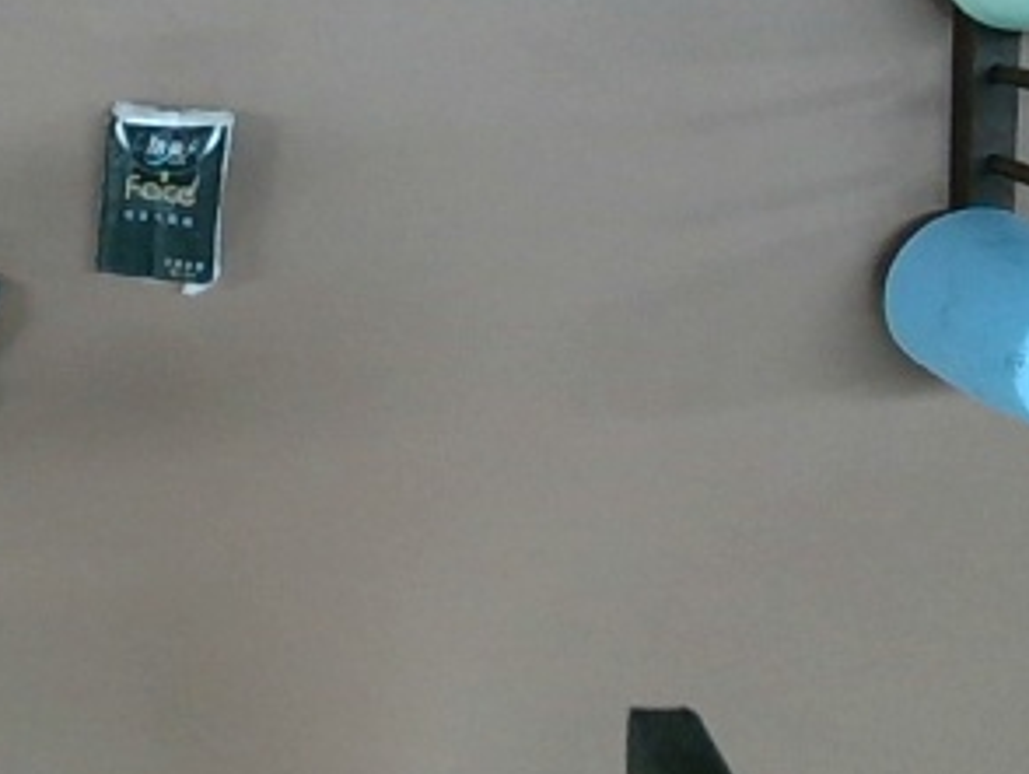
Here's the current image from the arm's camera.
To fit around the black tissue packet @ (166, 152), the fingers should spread 0.050 metres.
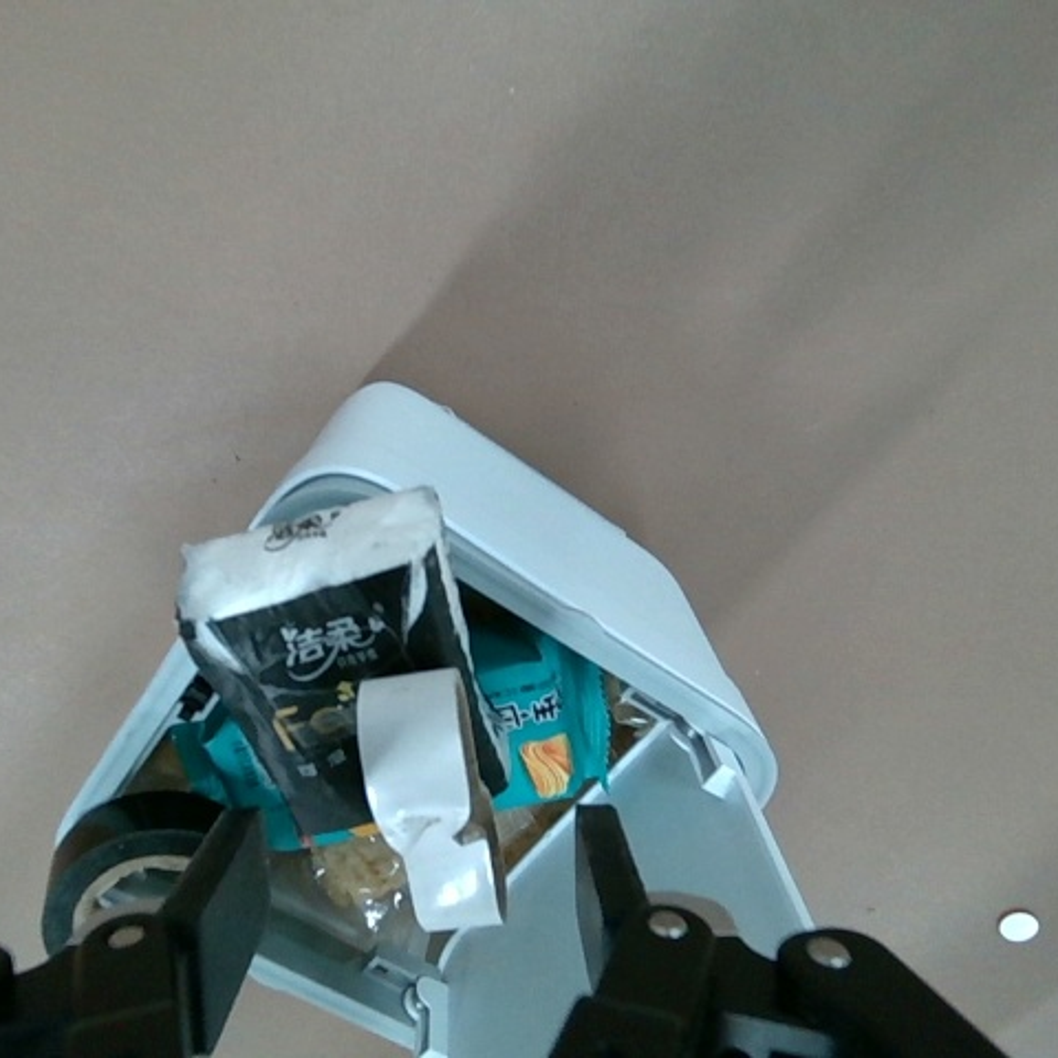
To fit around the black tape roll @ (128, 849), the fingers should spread 0.027 metres.
